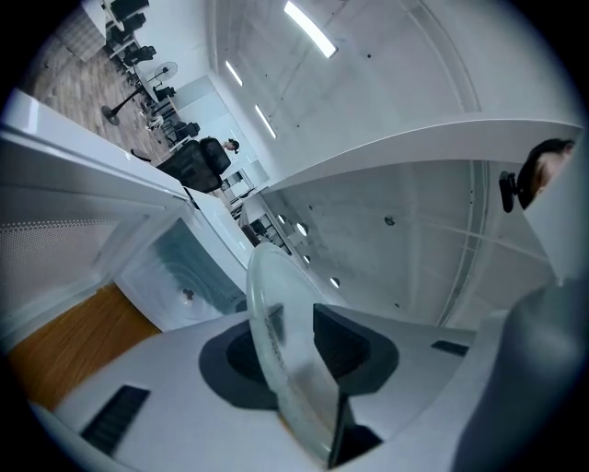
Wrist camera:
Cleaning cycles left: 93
What depth does the camera see the microwave door panel at (185, 272) at?

0.3m

So how far away from us is point (290, 116) in this picture?

2.8m

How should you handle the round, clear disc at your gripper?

Hold it firmly but gently.

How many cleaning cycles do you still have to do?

I have 93 cleaning cycles left to do.

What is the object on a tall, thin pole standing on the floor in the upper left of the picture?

It is a standing fan.

Say whether point (188, 147) is located less than 2m from the camera that shot this.

yep

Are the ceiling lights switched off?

No, they're on.

